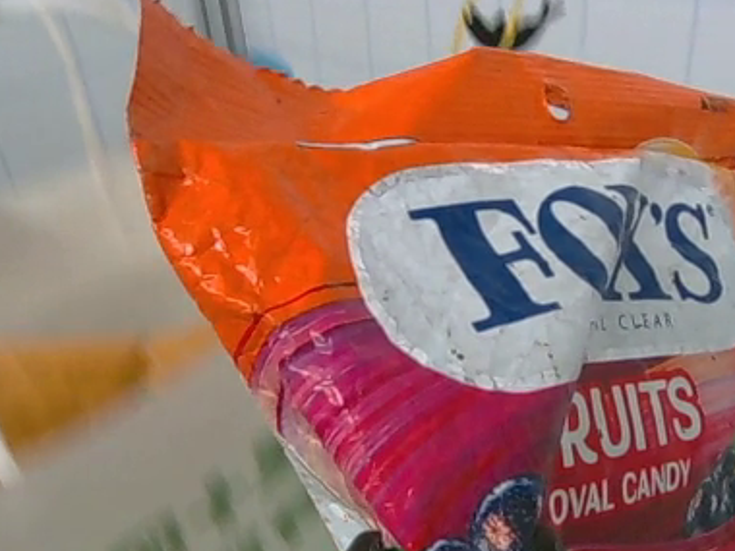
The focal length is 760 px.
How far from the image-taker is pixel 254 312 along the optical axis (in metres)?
0.09

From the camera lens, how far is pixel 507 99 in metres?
0.11

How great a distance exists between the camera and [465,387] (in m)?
0.09

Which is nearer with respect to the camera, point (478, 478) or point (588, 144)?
point (478, 478)

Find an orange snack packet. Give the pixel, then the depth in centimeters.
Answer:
(470, 217), 10.0 centimeters

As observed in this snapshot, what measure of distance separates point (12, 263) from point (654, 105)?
25.9 centimetres

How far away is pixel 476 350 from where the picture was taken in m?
0.09

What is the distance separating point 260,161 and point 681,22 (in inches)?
18.35

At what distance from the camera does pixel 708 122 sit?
14.0cm

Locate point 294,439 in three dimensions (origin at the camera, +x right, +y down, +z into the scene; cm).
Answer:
(-0.9, 2.0, 9.1)

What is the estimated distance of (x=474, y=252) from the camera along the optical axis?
0.10m

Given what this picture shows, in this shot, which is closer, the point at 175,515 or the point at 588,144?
the point at 588,144

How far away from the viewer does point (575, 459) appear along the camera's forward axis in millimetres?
104

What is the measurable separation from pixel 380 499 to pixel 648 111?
0.289ft

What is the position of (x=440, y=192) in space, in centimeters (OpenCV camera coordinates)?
(1.0, -1.1, 10.0)

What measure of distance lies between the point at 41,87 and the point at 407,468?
724 mm

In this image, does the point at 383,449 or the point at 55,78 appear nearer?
the point at 383,449

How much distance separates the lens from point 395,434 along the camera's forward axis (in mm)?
82
